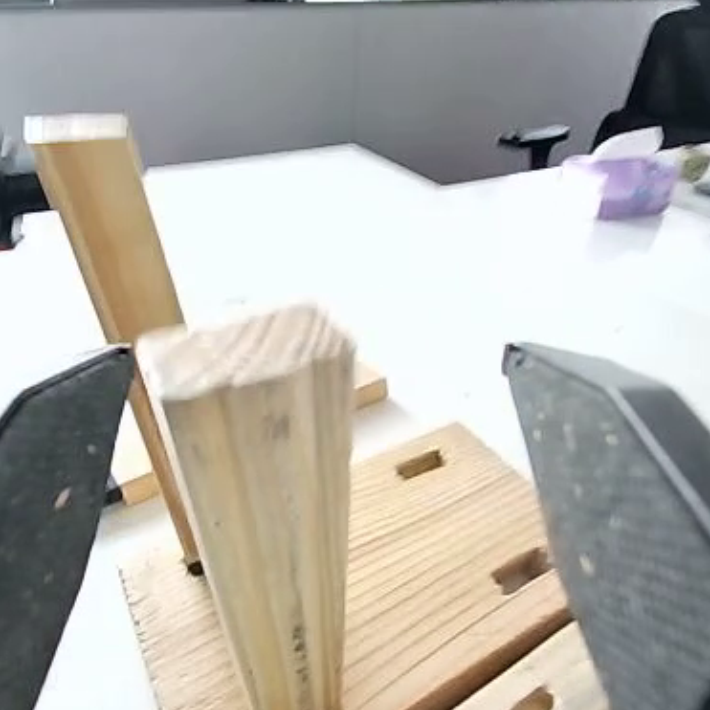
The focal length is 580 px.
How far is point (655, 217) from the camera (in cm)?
78.2
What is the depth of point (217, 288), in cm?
61.3
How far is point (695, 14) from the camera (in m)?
1.57
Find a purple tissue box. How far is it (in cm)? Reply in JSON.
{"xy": [622, 188], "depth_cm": 76.6}
